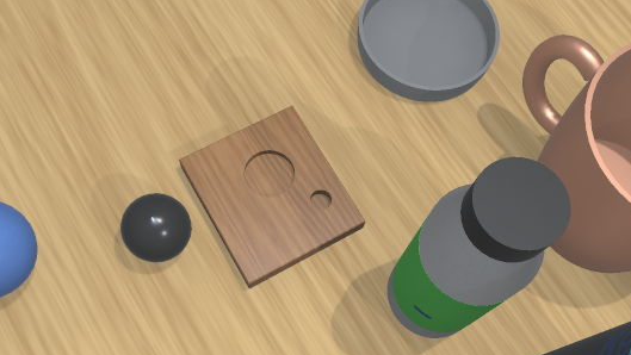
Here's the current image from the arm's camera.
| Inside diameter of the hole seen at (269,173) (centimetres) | 2.4 |
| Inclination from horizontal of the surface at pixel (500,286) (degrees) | 71 |
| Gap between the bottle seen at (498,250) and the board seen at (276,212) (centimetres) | 2.3 |
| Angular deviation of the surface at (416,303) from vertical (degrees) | 0 |
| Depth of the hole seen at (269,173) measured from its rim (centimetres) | 0.4 |
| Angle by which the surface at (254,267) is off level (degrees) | 0 |
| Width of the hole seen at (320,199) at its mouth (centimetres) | 1.0 |
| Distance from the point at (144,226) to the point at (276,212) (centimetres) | 6.0 |
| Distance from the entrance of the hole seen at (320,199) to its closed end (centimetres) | 0.5 |
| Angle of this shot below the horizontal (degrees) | 67 |
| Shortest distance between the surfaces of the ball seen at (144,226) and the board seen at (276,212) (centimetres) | 0.9 |
